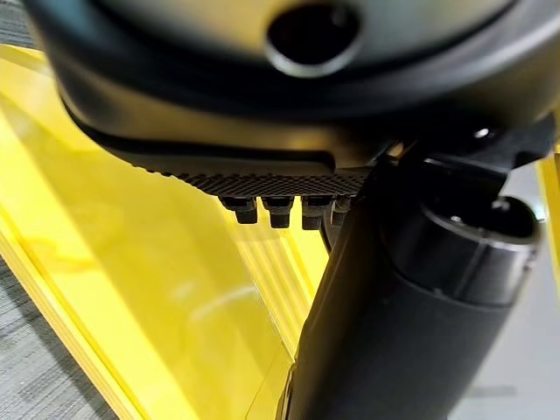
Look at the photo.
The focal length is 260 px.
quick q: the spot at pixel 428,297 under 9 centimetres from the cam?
yes
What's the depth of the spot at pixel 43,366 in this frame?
About 51.3 centimetres from the camera.
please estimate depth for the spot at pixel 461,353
The camera is 5.7 centimetres from the spot at pixel 461,353.
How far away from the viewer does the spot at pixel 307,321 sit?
8.1 centimetres or so.
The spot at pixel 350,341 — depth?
Around 6.3 centimetres.
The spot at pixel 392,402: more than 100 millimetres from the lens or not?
no
